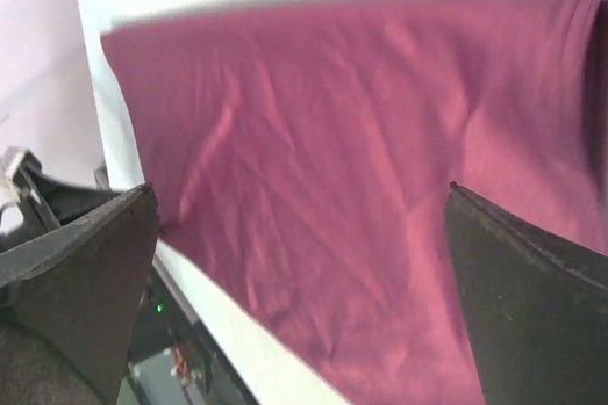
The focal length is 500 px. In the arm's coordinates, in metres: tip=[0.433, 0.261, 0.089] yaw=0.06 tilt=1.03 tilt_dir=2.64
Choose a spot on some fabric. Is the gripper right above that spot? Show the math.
Fabric: at (316, 109)
Going straight down, the gripper lands at: (460, 135)
Gap right in the picture ≈ -0.089 m
Gap up in the picture ≈ -0.017 m (as if seen from straight overhead; perspective puts the point's pixel above the landing spot)
Picture right, in the arm's axes = (cos(yaw), sin(yaw)) = (cos(0.06), sin(0.06)) = (0.998, 0.060)
Picture up, in the arm's axes = (-sin(yaw), cos(yaw)) = (-0.060, 0.998)
Move = gap right * picture right + gap up * picture up = -0.089 * (0.998, 0.060) + (-0.017) * (-0.060, 0.998) = (-0.088, -0.022) m
Goal = tip + move = (0.433, 0.261) + (-0.088, -0.022) = (0.345, 0.239) m
Length of the move = sqrt((-0.088)^2 + (-0.022)^2) = 0.091 m
Lined up (within 0.02 m)? 0.091 >= 0.02, so no
